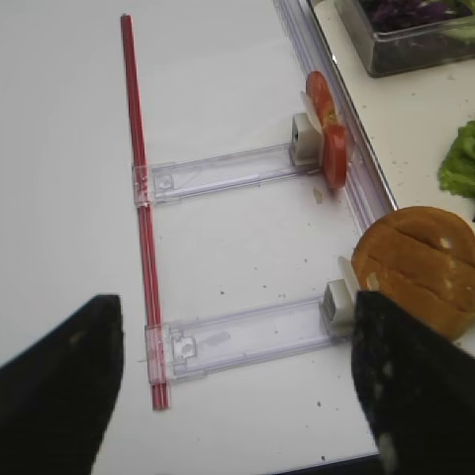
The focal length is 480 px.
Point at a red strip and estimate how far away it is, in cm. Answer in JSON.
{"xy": [148, 261], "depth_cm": 36.4}
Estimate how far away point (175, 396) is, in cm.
31.2
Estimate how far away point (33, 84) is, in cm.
47.3
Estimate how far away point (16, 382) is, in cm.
7.8
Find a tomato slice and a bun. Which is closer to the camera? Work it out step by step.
Tomato slice: pixel (335, 139), depth ≈ 33.9 cm
Bun: pixel (422, 256), depth ≈ 29.1 cm
Depths: 29.1 < 33.9
Answer: bun
